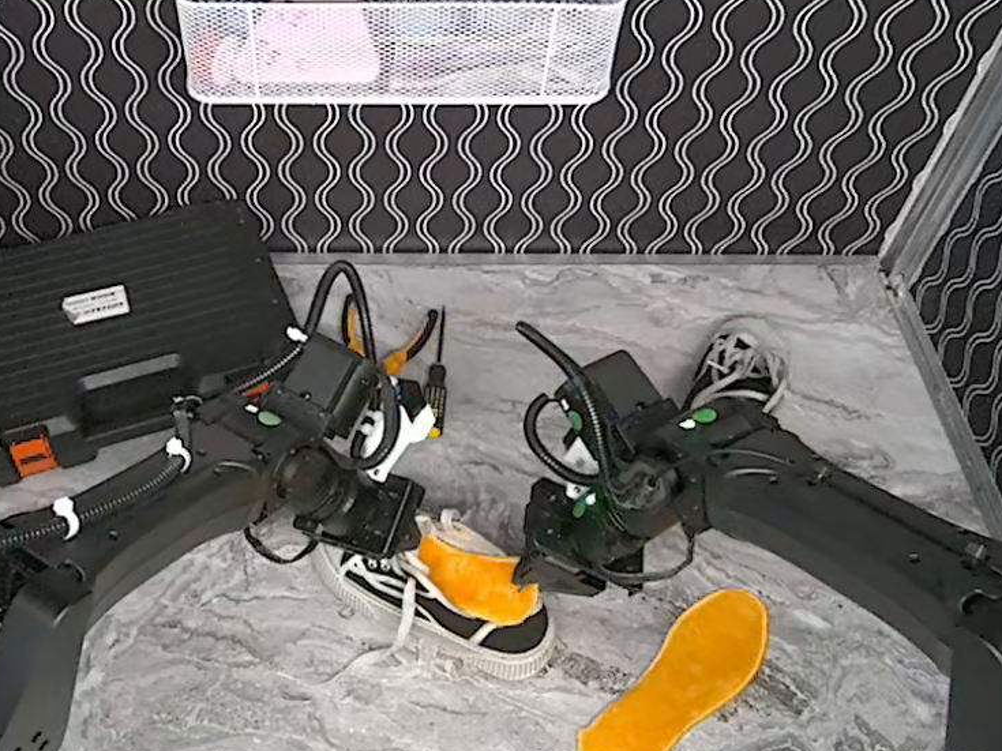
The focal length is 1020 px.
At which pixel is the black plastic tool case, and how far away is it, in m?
(45, 349), 1.057 m
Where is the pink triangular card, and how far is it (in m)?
(292, 47), 0.896 m
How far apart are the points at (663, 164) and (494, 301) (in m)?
0.25
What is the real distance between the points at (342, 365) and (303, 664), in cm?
32.8
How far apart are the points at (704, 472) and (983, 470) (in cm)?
66.9
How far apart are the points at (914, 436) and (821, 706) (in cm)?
34.1
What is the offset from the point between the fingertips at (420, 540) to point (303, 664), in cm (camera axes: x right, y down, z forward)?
-10.4, 11.6, 2.8
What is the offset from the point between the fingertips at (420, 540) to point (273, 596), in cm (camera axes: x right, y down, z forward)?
-13.5, 6.5, 7.3
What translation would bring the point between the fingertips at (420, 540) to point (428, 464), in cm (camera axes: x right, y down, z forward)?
1.7, -5.1, 16.0
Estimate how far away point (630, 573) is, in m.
0.80
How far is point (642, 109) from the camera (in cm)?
111.1
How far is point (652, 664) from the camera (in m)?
0.91
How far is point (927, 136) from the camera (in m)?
1.13
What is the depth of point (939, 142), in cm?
113.4
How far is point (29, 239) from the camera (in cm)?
124.9
